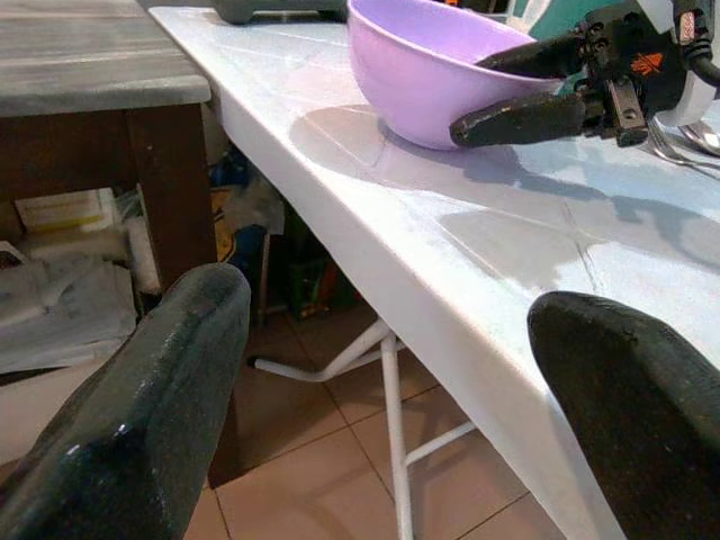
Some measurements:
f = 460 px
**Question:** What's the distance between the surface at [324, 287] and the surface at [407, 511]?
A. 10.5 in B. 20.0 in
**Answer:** B

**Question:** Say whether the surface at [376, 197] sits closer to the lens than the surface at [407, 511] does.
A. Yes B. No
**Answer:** A

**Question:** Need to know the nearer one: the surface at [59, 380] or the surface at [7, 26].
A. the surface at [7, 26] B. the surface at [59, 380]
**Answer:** A

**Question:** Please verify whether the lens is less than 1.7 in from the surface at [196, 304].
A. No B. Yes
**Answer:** A

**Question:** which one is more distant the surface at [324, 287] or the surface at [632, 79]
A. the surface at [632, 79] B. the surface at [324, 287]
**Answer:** B

